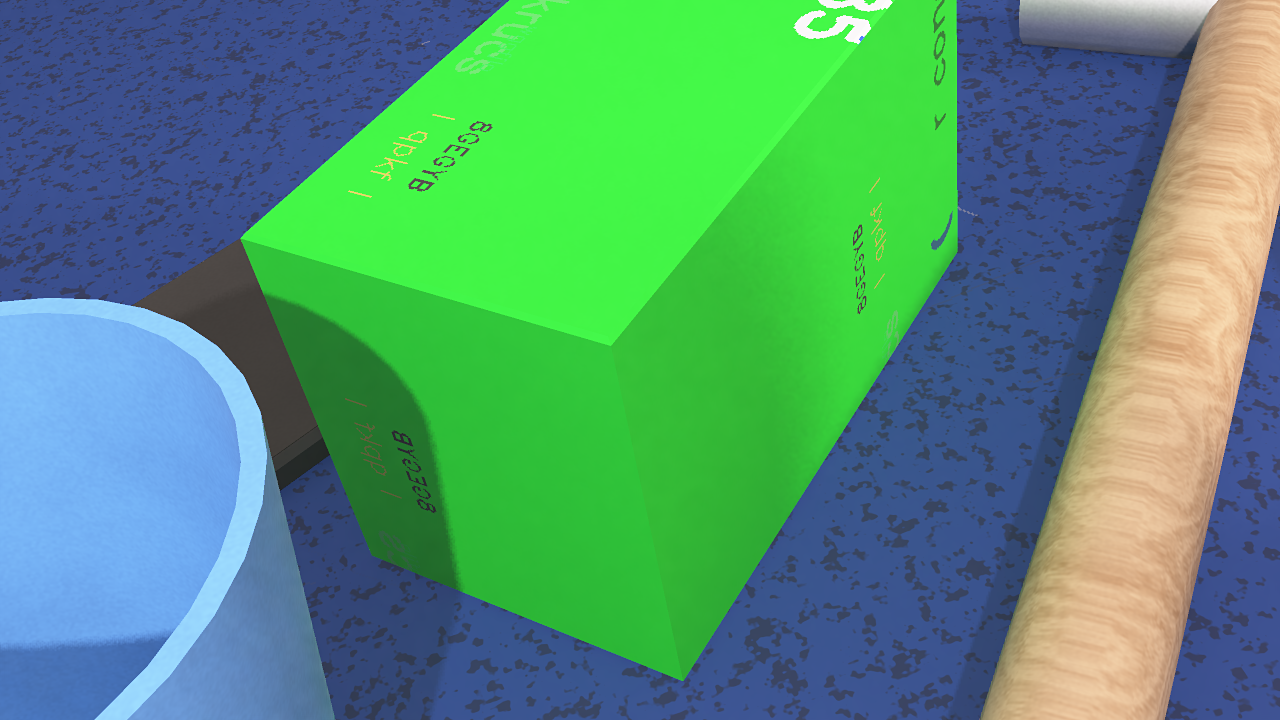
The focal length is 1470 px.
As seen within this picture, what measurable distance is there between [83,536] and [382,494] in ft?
0.191

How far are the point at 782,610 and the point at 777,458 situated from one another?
0.026 meters

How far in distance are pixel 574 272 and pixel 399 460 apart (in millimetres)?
59

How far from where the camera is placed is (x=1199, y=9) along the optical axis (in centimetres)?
34.3

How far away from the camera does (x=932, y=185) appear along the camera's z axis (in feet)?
0.962

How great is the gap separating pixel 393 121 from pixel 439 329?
0.048m

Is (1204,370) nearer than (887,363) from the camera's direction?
Yes

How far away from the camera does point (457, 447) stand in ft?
0.771

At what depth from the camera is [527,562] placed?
24.8 cm

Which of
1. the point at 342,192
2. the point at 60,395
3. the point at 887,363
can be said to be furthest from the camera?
the point at 887,363

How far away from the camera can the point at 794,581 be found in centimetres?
26.0

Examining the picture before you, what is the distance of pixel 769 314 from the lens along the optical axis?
0.239 metres

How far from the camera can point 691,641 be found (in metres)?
0.246

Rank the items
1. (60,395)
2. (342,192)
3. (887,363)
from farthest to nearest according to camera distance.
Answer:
(887,363) > (342,192) > (60,395)

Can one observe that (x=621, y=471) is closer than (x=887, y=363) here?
Yes

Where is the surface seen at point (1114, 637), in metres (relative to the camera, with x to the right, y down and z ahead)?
(0.069, 0.040, 0.212)

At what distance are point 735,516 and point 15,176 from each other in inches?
10.00

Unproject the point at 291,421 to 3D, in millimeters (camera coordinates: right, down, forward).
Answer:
(-71, 12, 299)

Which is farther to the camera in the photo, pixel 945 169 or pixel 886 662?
pixel 945 169

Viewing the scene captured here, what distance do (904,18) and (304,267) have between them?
4.44 inches

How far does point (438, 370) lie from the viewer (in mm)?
223

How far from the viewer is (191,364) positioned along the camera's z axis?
7.14 inches

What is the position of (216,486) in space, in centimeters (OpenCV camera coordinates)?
(-5.6, 1.7, 19.6)
